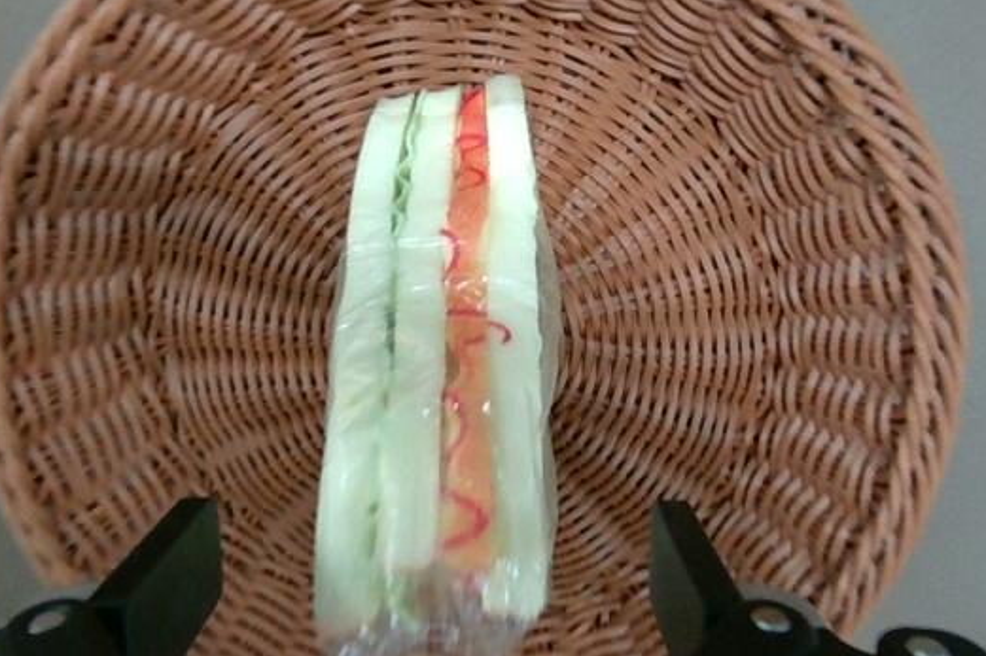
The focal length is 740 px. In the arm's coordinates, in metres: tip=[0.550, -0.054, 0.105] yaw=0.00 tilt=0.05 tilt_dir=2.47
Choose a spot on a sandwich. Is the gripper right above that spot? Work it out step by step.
Sandwich: at (443, 418)
Going straight down, the gripper lands at: (440, 511)
Offset right in the image ≈ 0.001 m
Offset up in the image ≈ 0.022 m
Image right, in the arm's axes = (cos(yaw), sin(yaw)) = (cos(0.00), sin(0.00)) = (1.000, 0.000)
Image up, in the arm's axes = (-sin(yaw), cos(yaw)) = (0.000, 1.000)
Move = offset right × image right + offset up × image up = 0.001 × (1.000, 0.000) + 0.022 × (0.000, 1.000) = (0.001, 0.022) m
Goal = tip + move = (0.550, -0.054) + (0.001, 0.022) = (0.551, -0.032) m
Length of the move = √(0.001² + 0.022²) = 0.022 m
Lined up (within 0.02 m)? 0.022 ≥ 0.02, so no
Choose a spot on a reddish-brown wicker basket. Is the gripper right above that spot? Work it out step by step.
Reddish-brown wicker basket: at (737, 191)
Going straight down, the gripper lands at: (440, 511)
Offset right in the image ≈ 0.090 m
Offset up in the image ≈ 0.068 m
Image right, in the arm's axes = (cos(yaw), sin(yaw)) = (cos(0.00), sin(0.00)) = (1.000, 0.000)
Image up, in the arm's axes = (-sin(yaw), cos(yaw)) = (0.000, 1.000)
Move = offset right × image right + offset up × image up = 0.090 × (1.000, 0.000) + 0.068 × (0.000, 1.000) = (0.090, 0.068) m
Goal = tip + move = (0.550, -0.054) + (0.090, 0.068) = (0.640, 0.014) m
Length of the move = √(0.090² + 0.068²) = 0.113 m
Lined up (within 0.02 m)? 0.113 ≥ 0.02, so no
